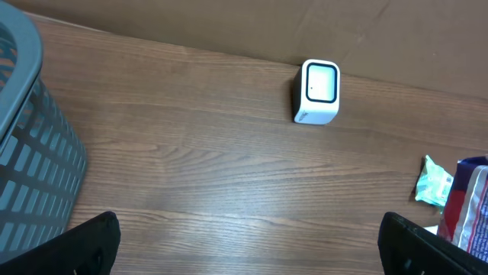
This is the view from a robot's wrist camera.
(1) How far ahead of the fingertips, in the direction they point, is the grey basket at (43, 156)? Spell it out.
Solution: Eighteen centimetres
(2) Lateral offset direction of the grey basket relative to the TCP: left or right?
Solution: Left
